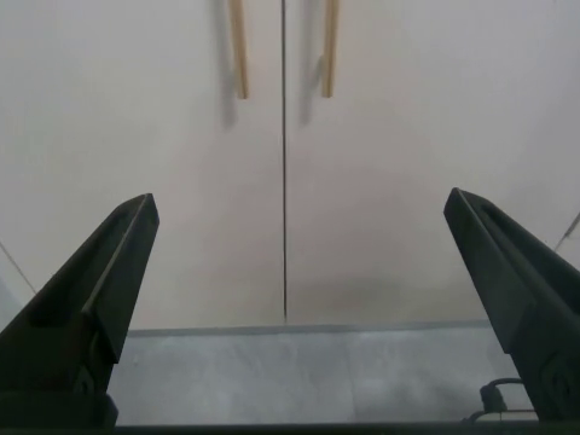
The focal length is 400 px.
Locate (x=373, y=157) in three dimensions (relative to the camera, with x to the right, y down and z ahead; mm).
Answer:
(90, -65, 438)

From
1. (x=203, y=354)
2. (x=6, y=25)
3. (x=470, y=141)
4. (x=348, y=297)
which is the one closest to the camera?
(x=6, y=25)

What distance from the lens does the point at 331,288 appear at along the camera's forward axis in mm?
607

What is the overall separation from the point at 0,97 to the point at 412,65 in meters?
0.391

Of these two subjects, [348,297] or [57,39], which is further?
[348,297]

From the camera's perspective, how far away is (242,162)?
1.422 feet

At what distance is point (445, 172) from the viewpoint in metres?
0.457

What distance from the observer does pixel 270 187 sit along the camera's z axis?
0.461 m

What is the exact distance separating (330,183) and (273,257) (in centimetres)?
15.0

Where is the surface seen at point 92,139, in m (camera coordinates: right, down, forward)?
(-0.208, -0.082, 0.405)

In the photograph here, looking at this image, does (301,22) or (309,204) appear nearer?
(301,22)

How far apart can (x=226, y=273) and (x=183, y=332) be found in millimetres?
296

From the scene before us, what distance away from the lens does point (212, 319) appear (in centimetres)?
65.8

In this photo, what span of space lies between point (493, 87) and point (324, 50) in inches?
6.87

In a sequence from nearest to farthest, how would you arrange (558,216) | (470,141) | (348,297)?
(470,141) < (558,216) < (348,297)

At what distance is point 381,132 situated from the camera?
41.4 centimetres

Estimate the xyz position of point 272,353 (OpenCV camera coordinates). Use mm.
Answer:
(-37, 268, 771)

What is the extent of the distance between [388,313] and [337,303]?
0.095 metres

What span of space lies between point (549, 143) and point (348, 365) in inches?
20.19

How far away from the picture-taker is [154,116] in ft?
1.276

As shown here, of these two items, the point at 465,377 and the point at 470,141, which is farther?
the point at 465,377

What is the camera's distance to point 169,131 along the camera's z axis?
402 millimetres

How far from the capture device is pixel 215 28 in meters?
0.333
